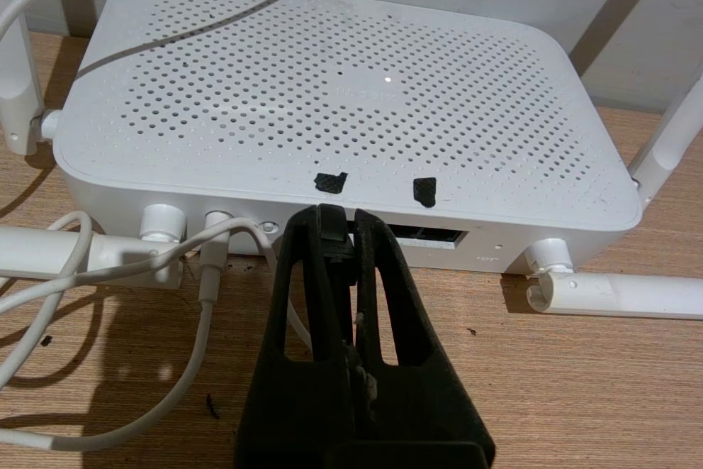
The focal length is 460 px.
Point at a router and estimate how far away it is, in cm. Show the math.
Pixel: (271, 100)
Opposite edges: (68, 96), (617, 153)
Apparent size = sqrt((617 - 68)^2 + (153 - 96)^2) = 552 px
True size: about 20.5 cm
Distance from the camera = focal length * true size / apparent size = 460 * 20.5 / 552 = 17.1 cm
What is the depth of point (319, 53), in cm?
18.3
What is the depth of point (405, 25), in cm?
20.3
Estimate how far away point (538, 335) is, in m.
0.171
